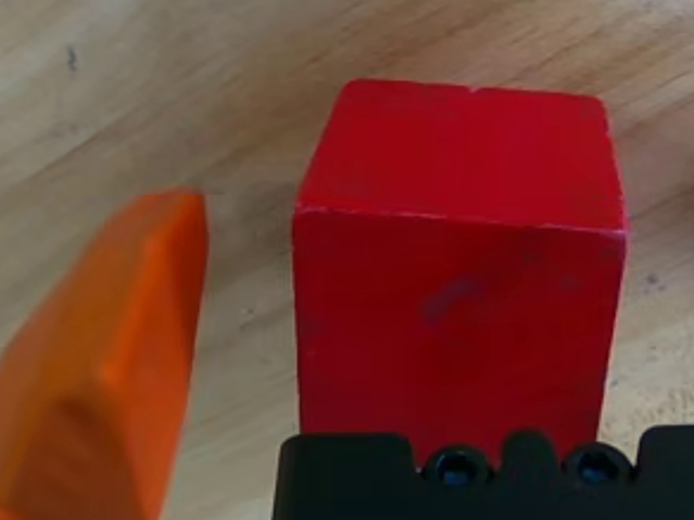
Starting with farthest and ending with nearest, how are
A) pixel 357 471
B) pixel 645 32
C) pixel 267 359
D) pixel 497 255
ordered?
1. pixel 267 359
2. pixel 645 32
3. pixel 497 255
4. pixel 357 471

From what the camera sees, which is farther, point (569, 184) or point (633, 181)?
point (633, 181)

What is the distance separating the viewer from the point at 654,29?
0.435ft

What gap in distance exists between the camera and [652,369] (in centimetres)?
16.5

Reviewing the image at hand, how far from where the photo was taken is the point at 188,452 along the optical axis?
194 mm

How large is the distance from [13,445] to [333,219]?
0.04 m

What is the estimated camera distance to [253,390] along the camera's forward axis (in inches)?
7.18

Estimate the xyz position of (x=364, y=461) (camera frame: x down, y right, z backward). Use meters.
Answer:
(0.017, 0.002, -0.081)

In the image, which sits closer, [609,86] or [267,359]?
[609,86]

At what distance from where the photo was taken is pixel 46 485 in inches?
3.74

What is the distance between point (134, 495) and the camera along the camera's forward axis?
110 millimetres

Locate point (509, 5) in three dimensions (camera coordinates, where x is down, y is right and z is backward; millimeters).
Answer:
(-38, 24, -134)

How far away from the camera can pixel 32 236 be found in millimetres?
171

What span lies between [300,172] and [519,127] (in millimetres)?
43

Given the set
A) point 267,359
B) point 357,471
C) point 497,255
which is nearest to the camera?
point 357,471

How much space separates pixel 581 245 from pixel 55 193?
98 millimetres

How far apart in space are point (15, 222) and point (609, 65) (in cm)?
10.6

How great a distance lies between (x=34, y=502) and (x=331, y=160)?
51 millimetres

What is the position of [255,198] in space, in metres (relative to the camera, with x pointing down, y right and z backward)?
(-0.011, -0.015, -0.159)

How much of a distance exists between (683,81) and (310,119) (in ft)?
0.19

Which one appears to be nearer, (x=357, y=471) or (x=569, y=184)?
(x=357, y=471)

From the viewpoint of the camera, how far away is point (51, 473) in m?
0.10

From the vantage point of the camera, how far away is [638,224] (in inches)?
5.93
